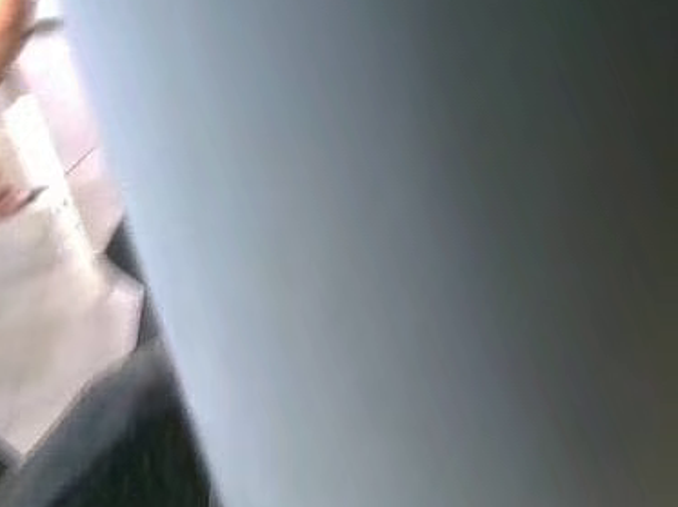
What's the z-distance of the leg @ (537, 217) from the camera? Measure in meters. About 0.046 meters from the camera.
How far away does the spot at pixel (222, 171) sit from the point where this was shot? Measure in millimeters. Depth: 54 millimeters.
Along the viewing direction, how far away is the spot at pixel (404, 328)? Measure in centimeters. The depth is 5.2 centimeters.
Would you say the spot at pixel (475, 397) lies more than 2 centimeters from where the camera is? Yep
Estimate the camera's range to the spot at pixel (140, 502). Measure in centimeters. Depth: 6.8 centimeters.
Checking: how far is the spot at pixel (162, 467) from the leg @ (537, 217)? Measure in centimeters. My estimate is 4.2 centimeters.
